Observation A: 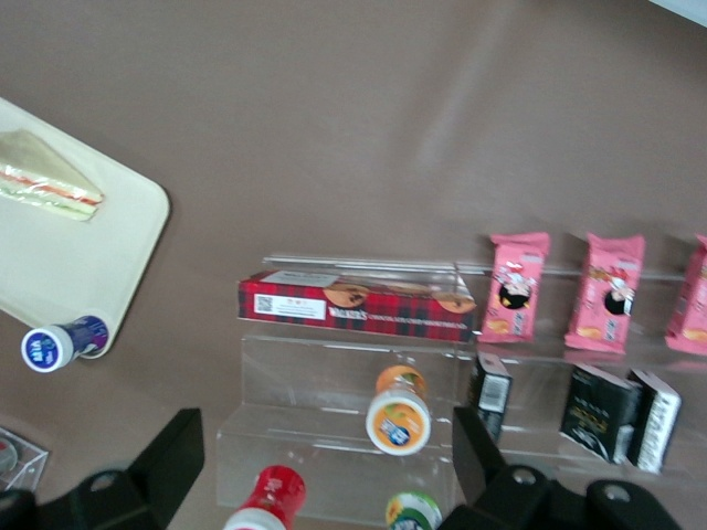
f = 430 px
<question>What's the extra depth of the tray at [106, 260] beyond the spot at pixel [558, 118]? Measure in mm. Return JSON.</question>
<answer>{"result_mm": 92}</answer>
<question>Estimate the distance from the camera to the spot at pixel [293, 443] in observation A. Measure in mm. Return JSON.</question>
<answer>{"result_mm": 409}</answer>
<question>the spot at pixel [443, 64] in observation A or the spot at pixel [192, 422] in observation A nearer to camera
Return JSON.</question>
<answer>{"result": "spot at pixel [192, 422] in observation A"}</answer>
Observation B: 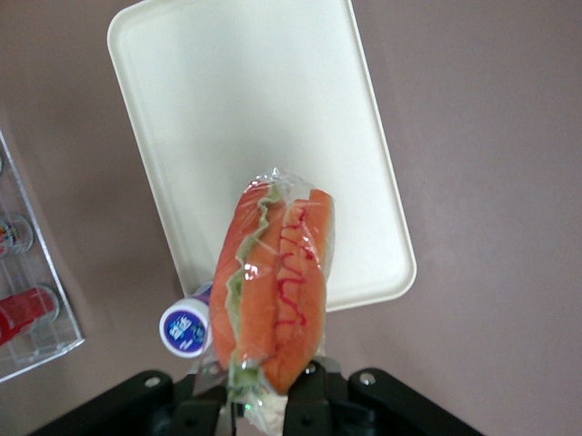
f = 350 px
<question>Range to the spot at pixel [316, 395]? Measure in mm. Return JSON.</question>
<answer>{"result_mm": 94}</answer>
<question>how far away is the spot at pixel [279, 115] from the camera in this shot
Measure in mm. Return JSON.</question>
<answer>{"result_mm": 377}</answer>
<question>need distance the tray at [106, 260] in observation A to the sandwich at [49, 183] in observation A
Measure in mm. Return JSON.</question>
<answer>{"result_mm": 115}</answer>
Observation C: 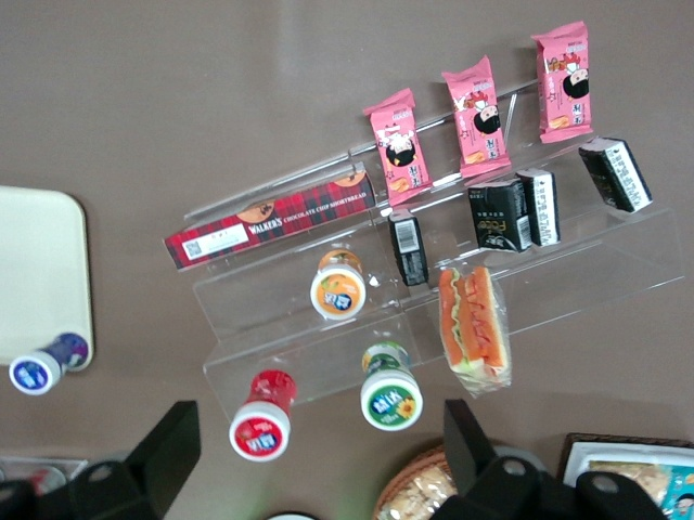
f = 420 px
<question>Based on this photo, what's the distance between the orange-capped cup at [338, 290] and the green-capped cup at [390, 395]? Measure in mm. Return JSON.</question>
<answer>{"result_mm": 111}</answer>
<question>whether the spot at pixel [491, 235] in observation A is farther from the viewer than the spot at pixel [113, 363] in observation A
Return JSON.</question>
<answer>{"result": false}</answer>
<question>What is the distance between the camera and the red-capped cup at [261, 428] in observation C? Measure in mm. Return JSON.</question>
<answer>{"result_mm": 385}</answer>
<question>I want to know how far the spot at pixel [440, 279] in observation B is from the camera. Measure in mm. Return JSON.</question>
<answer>{"result_mm": 375}</answer>
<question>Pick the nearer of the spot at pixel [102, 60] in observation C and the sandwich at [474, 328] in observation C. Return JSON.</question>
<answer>{"result": "sandwich at [474, 328] in observation C"}</answer>
